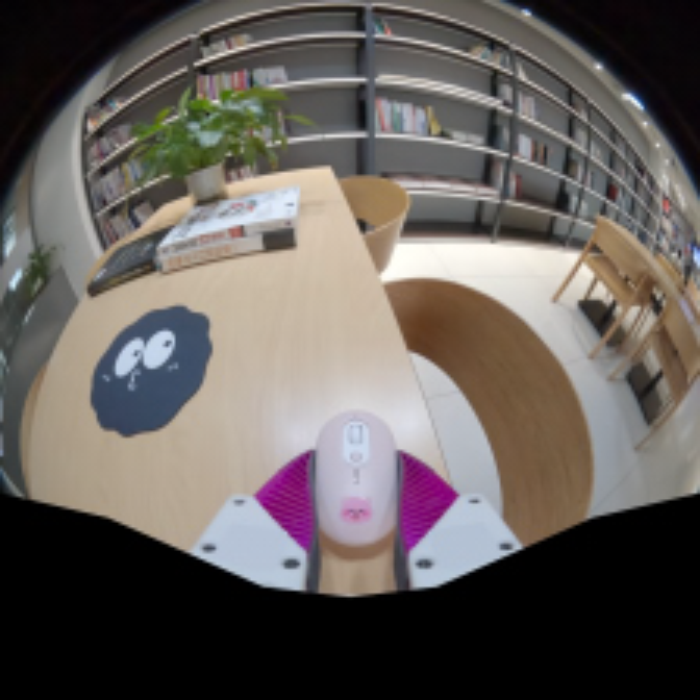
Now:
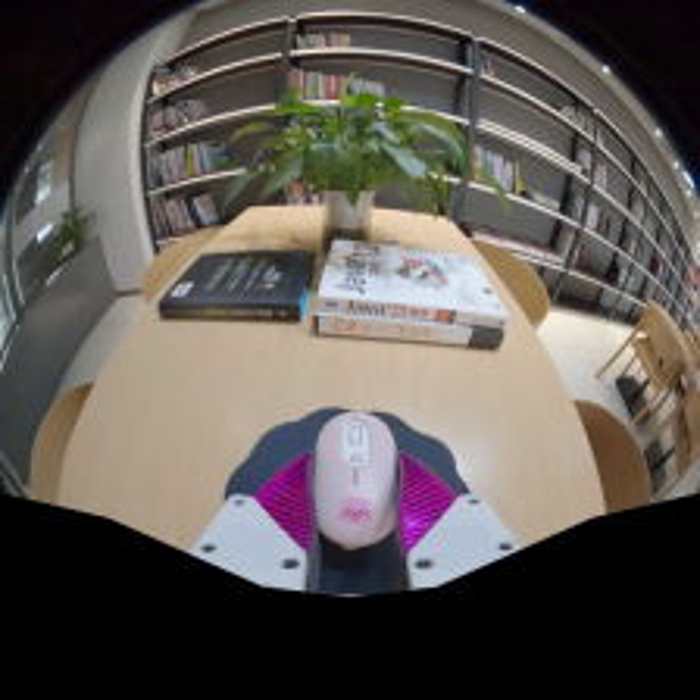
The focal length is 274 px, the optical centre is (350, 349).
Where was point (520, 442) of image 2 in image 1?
[282, 307]
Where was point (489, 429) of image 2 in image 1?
[252, 301]
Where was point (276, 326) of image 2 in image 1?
[147, 277]
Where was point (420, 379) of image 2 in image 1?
[214, 280]
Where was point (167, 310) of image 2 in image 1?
[92, 290]
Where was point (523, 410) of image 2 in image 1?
[298, 284]
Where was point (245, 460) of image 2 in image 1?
[106, 351]
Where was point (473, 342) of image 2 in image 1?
[268, 245]
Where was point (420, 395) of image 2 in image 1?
[208, 290]
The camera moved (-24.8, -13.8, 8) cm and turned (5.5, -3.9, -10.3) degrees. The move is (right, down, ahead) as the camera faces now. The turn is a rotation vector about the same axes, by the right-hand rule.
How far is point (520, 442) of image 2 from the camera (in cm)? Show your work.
Match in image 1: (282, 307)
Lens distortion: too large to triangulate
Estimated depth ≈ 25.4 cm
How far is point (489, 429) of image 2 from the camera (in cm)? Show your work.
Match in image 1: (252, 301)
Lens distortion: too large to triangulate
Estimated depth ≈ 26.8 cm
